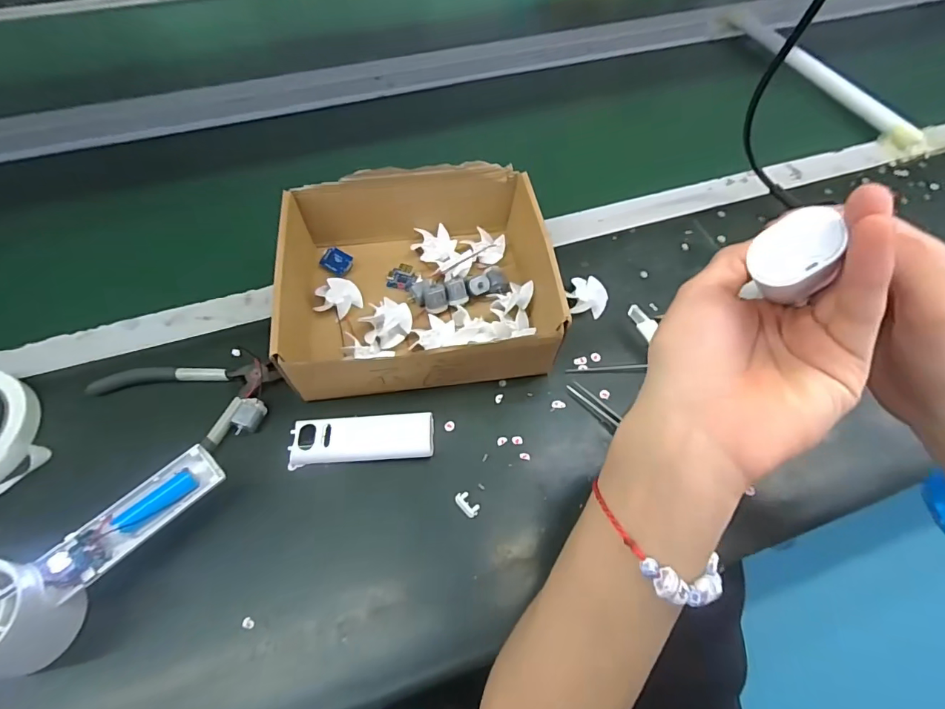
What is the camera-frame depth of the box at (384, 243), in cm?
39.1
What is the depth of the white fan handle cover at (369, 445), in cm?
34.7
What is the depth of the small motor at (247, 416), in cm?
35.1
